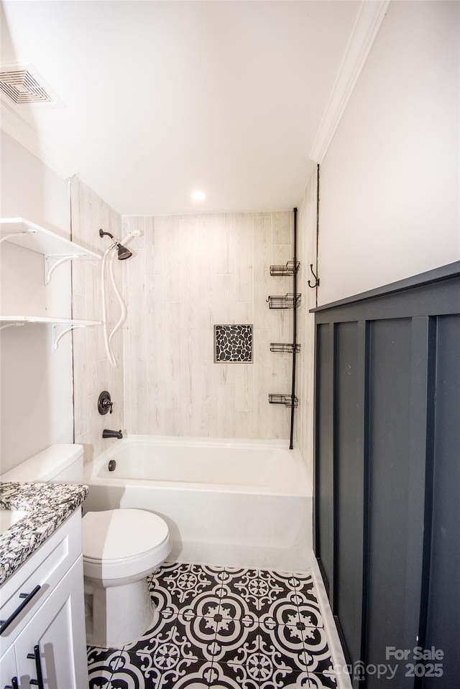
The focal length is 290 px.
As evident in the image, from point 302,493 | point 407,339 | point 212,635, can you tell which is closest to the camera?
point 407,339

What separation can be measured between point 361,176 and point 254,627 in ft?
7.06

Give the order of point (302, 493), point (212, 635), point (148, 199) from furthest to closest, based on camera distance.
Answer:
point (148, 199) → point (302, 493) → point (212, 635)

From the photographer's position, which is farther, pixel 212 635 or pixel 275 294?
pixel 275 294

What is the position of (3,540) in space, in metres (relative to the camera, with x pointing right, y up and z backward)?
(-0.60, -0.52, -0.77)

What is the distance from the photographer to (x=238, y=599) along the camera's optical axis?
162 centimetres

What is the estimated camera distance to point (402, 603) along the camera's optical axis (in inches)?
27.5

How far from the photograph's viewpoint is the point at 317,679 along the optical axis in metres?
1.24

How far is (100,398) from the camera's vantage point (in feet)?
7.47

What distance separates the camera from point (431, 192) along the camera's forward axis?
0.65 meters

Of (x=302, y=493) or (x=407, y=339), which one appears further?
(x=302, y=493)

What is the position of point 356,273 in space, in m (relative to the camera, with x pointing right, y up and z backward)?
(0.50, 0.28, -1.13)

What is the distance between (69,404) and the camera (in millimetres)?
1895

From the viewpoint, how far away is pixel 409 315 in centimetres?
64

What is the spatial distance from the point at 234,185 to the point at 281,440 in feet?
6.99

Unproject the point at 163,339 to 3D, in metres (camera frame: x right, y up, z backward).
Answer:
(-0.62, 0.05, -2.69)

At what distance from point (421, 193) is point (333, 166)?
91 cm

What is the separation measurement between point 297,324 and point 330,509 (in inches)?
58.8

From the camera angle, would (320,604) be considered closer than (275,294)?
Yes

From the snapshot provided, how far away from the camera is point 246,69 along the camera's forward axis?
1.14 meters

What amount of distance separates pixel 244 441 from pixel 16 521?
187 centimetres

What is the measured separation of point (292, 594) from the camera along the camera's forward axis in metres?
1.66

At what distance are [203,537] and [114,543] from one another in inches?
26.3
